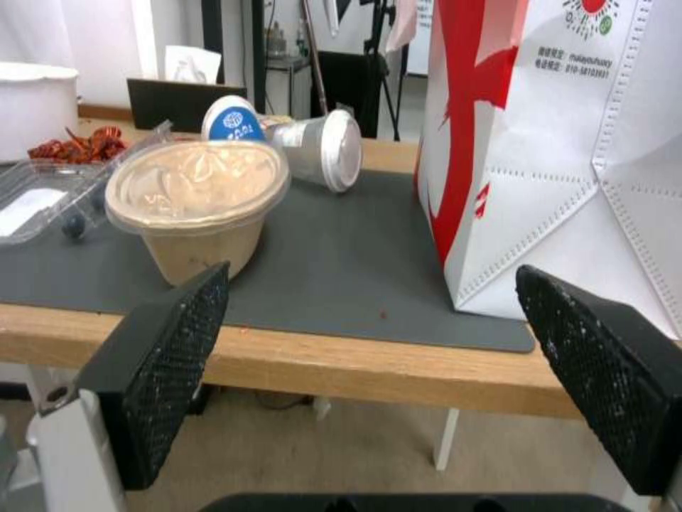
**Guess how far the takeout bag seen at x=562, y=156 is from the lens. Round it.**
24 cm

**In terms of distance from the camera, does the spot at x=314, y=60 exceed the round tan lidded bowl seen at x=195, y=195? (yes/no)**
yes

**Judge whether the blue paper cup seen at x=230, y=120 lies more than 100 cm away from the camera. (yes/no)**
no

